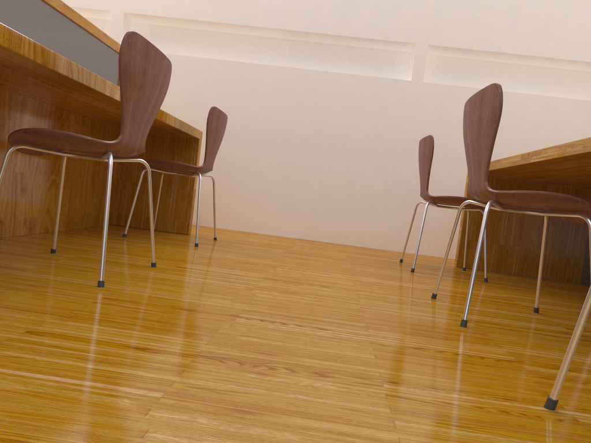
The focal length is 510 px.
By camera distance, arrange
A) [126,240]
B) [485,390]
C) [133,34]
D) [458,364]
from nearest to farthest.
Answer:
[485,390] → [458,364] → [133,34] → [126,240]

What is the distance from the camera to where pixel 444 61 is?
3790 millimetres

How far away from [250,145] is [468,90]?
5.20 ft

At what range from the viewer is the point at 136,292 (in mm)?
1343

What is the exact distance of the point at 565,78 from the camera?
374 cm

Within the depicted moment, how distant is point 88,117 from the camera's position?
251 cm

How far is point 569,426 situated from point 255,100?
320cm

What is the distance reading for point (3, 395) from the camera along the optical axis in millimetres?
660

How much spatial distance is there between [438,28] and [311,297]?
8.92ft

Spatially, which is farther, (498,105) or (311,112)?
(311,112)

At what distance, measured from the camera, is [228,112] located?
12.1 feet

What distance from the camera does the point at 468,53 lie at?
144 inches

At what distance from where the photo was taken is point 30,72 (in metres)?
1.46

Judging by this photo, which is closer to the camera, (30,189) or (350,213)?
(30,189)

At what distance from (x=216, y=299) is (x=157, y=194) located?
1735 millimetres

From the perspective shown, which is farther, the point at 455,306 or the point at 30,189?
the point at 30,189

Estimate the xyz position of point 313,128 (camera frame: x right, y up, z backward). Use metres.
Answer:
(0.13, 0.67, -3.66)

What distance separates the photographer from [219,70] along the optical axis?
145 inches

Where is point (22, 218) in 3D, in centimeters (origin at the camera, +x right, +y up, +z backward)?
(-112, 1, -210)

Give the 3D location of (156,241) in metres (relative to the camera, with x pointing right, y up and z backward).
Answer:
(-0.67, -0.10, -2.48)

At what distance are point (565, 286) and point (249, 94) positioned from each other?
93.4 inches

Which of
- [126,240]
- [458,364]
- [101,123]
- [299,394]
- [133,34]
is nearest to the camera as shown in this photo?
[299,394]

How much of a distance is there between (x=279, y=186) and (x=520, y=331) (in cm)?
243
